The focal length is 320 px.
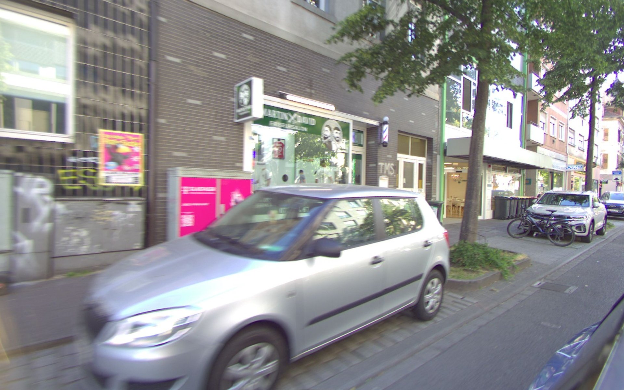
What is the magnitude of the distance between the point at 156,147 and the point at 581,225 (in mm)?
11701

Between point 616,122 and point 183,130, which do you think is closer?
point 183,130

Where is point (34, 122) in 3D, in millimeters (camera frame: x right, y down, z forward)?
(-4004, -976, 4734)

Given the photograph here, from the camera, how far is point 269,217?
9.43 feet

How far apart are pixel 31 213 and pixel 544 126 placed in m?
24.2

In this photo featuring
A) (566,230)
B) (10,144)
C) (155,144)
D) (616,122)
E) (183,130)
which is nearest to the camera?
(10,144)

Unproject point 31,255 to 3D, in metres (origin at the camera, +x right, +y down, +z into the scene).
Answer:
(-3.62, 0.81, 4.21)

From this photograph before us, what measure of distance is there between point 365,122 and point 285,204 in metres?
7.27

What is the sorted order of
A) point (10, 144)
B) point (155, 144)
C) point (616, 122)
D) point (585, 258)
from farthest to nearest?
point (616, 122)
point (585, 258)
point (155, 144)
point (10, 144)

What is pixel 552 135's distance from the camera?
873 inches

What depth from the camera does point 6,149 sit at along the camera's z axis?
4322 millimetres

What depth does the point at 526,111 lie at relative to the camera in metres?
18.2

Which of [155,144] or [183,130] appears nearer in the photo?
[155,144]

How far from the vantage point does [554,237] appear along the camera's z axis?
924 cm

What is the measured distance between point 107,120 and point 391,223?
454cm

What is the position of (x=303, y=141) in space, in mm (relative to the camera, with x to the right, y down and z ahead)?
(-205, -1980, 13441)

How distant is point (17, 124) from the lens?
15.0ft

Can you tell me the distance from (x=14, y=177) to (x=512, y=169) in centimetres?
1957

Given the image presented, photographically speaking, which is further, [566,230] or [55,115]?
[566,230]

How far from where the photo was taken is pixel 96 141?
496cm

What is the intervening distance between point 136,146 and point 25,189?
1626 mm

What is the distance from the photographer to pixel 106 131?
5081 millimetres

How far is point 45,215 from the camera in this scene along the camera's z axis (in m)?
4.29
